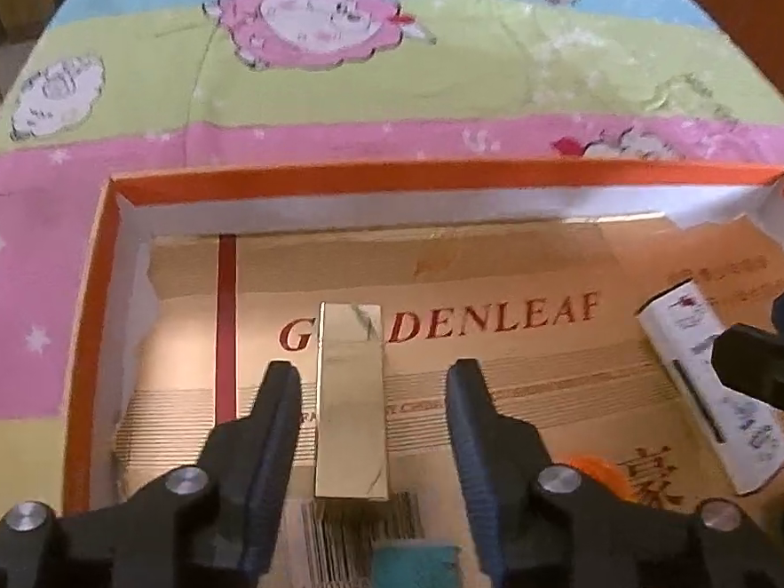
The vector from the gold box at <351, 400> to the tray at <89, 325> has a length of 8 cm.
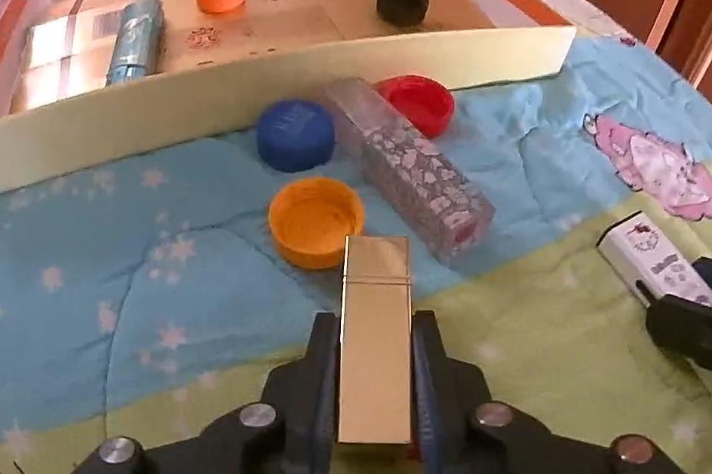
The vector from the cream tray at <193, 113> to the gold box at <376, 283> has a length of 10 cm.
